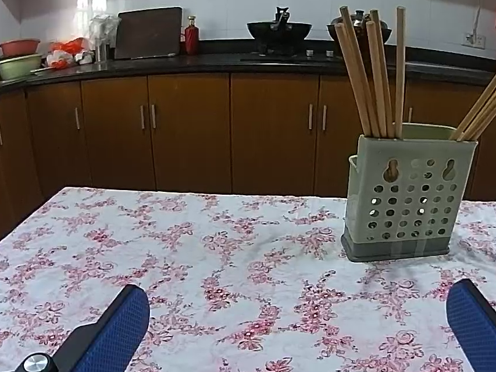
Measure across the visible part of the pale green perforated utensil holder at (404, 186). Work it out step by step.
Actual size ≈ 15.6 cm
Opposite edges: (402, 257), (415, 124)
Size in pixels = √((415 - 402)² + (257 - 124)²) = 134 px
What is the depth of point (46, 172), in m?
1.61
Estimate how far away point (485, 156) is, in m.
1.60
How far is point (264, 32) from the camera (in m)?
1.58
